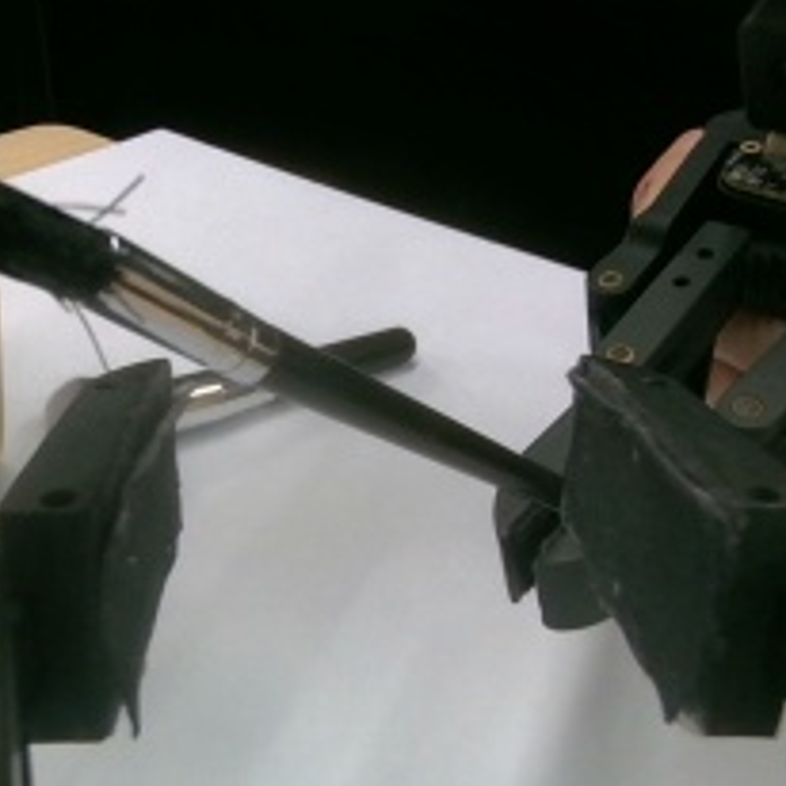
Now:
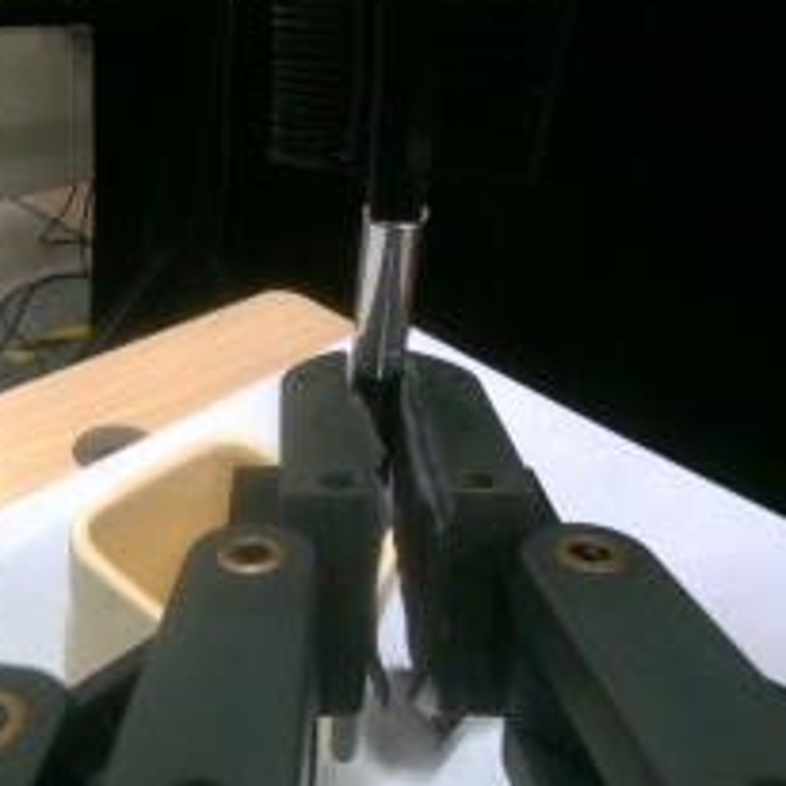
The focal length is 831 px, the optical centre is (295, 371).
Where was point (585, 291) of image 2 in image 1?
[412, 142]
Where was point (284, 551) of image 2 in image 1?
on the gripper
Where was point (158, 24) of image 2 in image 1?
out of view
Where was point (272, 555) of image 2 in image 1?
on the gripper
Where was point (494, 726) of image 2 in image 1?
[208, 440]
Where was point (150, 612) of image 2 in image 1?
out of view
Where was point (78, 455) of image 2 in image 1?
out of view
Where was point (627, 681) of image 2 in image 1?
on the gripper
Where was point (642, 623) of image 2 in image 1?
on the gripper
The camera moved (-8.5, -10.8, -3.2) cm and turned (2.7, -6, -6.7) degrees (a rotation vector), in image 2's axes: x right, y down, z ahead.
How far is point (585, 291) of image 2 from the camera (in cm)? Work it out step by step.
Match in image 1: (412, 142)
Lens distortion: small
Without the rotation = (412, 142) rotated by (-2.7, 6, 6.7) degrees = (525, 199)
Disparity in y = 199 - 291 = -92 px
Pixels from centre = 199 - 371 = -172 px
Depth = (focal length · move down - pixels from centre · move ahead) / disparity = (831 · (-10.8) - (-172) · (-3.2)) / (-92) = (-8974.8 - 550.4) / (-92) = -9525.2 / (-92) = 103.5 cm
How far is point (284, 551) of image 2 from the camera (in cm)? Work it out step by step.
Match in image 1: it moves with the camera, so can't triangulate
Estimated depth ≈ 7.1 cm
